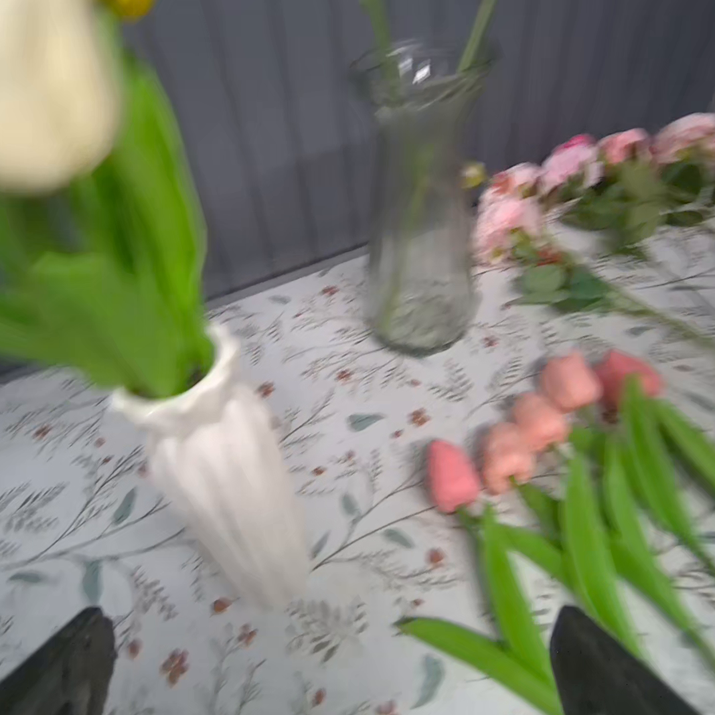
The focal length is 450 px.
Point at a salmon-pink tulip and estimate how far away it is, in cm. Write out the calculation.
Position in the image: (454, 479)
Endpoints: (427, 484), (471, 462)
Apparent size = sqrt((471 - 427)**2 + (484 - 462)**2) = 49 px
True size ~ 3.3 cm
Depth = focal length * true size / apparent size = 450 * 3.3 / 49 = 30.3 cm
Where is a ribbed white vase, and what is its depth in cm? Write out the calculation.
Position in the image: (217, 467)
Endpoints: (175, 510), (279, 446)
Apparent size = sqrt((279 - 175)**2 + (510 - 446)**2) = 122 px
True size ~ 5.3 cm
Depth = focal length * true size / apparent size = 450 * 5.3 / 122 = 19.5 cm
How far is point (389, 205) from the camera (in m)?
0.336
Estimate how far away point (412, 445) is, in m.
0.355
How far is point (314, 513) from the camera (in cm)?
32.8
